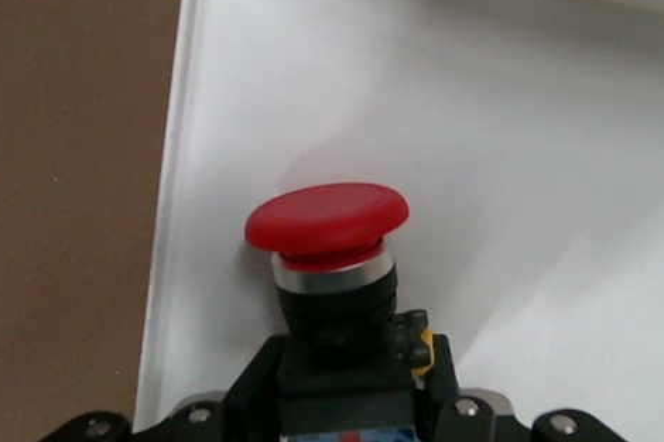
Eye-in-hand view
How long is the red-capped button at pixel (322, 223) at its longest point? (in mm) ~40 mm
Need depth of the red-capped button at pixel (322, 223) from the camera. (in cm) ~12.8 cm
